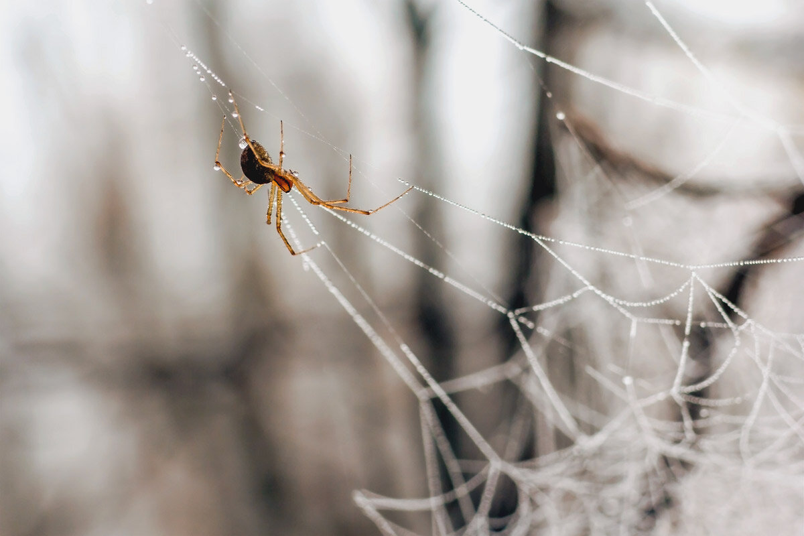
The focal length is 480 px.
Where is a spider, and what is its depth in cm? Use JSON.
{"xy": [279, 177], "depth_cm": 3.6}
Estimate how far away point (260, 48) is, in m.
0.054
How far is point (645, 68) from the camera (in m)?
0.045
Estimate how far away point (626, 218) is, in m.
0.050
